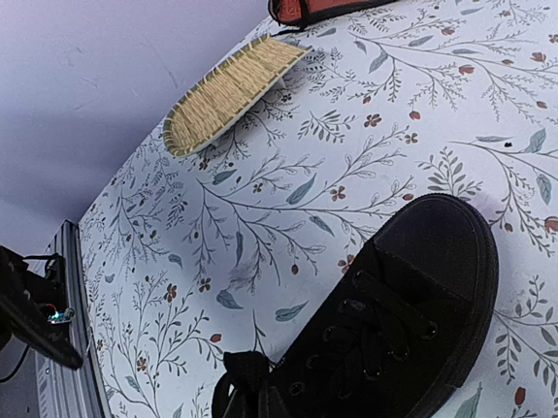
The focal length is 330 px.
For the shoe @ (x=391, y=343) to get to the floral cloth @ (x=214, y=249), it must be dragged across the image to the left.
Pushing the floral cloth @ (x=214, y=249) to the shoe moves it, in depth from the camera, closer
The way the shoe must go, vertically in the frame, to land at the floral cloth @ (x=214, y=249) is up.
